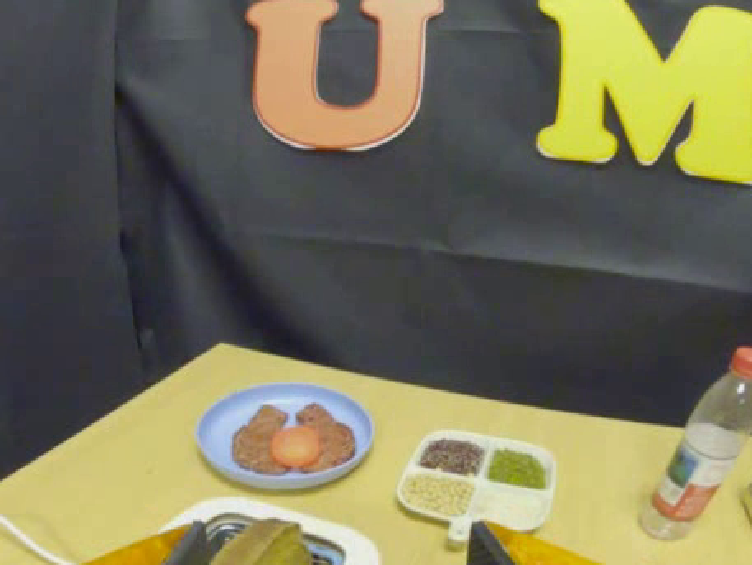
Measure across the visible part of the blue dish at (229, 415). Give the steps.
Physical size ≈ 20.1 cm
Opposite edges: (196, 437), (372, 437)
Apparent size = 372 − 196 = 176 px
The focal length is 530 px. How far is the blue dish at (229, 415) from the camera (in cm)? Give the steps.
Distance = focal length × physical size ÷ apparent size = 530 × 20.1 ÷ 176 = 60.5 cm
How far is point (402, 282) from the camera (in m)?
0.81
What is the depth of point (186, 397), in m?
0.67
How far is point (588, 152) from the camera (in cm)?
67.4
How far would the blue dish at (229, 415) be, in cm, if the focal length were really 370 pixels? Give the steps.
Distance = focal length × physical size ÷ apparent size = 370 × 20.1 ÷ 176 = 42.3 cm
